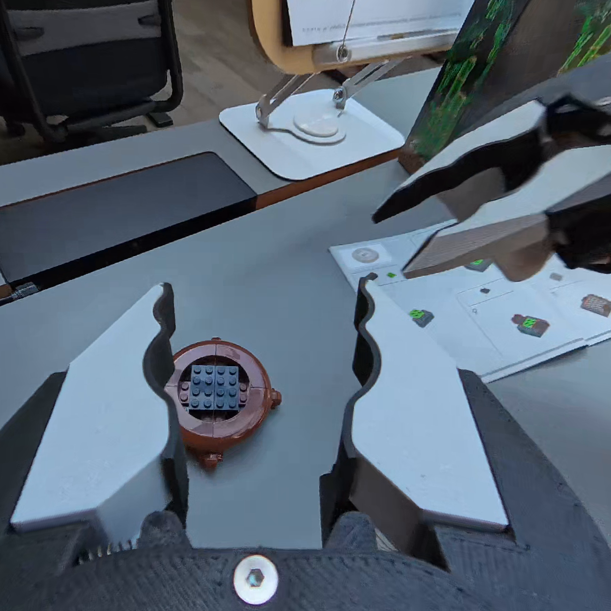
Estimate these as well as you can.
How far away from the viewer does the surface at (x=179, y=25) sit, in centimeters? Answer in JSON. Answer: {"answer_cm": 250.1}
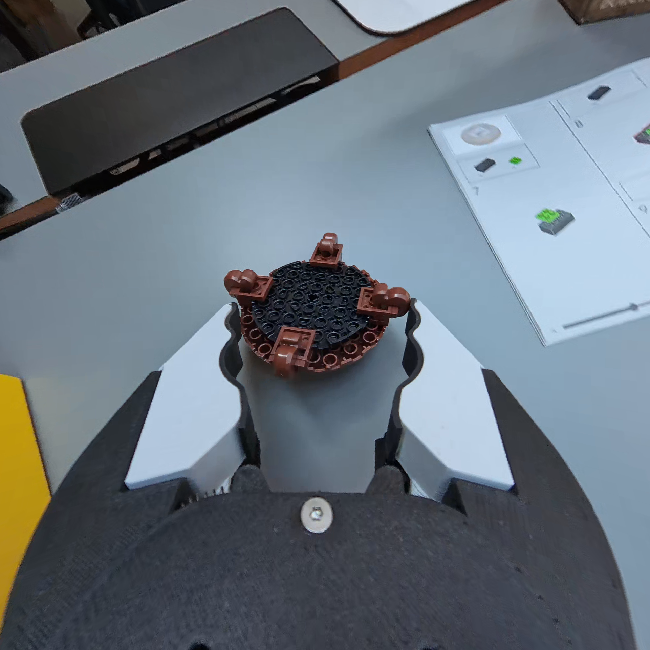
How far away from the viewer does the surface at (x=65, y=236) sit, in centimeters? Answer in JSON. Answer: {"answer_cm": 19.1}
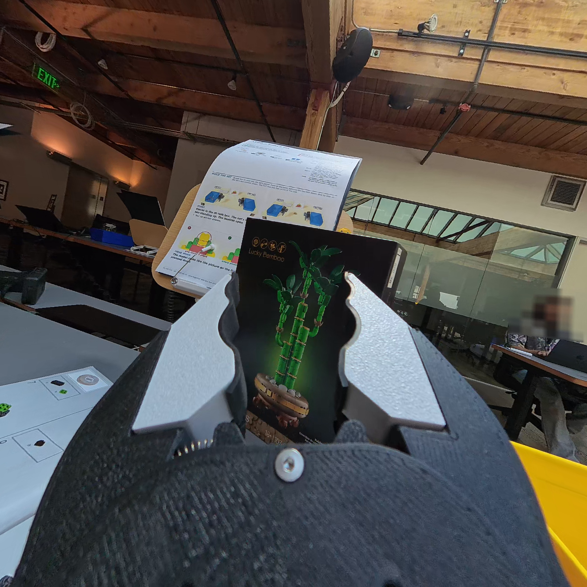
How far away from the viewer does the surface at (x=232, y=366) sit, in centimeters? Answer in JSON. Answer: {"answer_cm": 7.6}
